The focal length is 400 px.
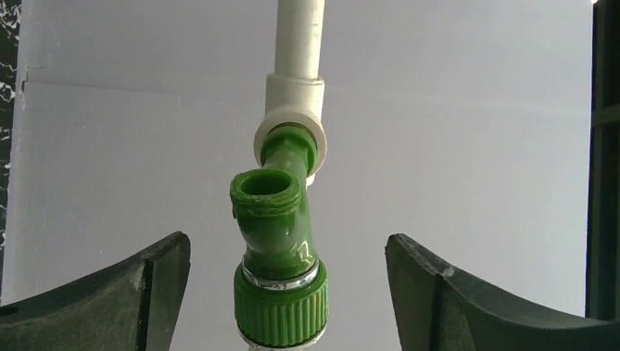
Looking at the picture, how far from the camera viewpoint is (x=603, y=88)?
1943mm

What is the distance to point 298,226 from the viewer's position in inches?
4.87

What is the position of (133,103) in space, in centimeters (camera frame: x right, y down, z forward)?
(-27.5, -11.2, 62.7)

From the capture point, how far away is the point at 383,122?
685 millimetres

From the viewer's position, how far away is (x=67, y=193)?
0.605 metres

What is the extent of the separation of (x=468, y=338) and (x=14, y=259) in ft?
2.294

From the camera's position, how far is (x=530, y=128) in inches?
28.37

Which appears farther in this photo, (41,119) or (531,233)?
(531,233)

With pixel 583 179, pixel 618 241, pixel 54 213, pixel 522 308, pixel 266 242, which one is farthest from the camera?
pixel 618 241

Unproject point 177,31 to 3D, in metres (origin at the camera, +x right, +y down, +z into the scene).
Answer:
(-0.211, -0.228, 0.644)

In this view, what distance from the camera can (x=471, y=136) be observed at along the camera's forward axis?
0.705m

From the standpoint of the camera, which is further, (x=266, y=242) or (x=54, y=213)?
(x=54, y=213)

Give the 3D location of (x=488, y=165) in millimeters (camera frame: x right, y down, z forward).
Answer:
(315, -17, 707)

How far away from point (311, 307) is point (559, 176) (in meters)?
0.730

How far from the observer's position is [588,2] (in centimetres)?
74.9

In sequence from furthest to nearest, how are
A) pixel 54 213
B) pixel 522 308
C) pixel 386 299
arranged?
1. pixel 386 299
2. pixel 54 213
3. pixel 522 308

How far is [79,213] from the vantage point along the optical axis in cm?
60.7

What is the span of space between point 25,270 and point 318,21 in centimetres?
61.3

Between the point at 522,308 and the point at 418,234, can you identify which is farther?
the point at 418,234

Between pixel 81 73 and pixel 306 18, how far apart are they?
0.539 m

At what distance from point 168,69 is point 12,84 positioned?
218 mm

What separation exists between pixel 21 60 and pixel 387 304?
68.9 centimetres

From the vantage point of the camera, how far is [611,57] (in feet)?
6.384
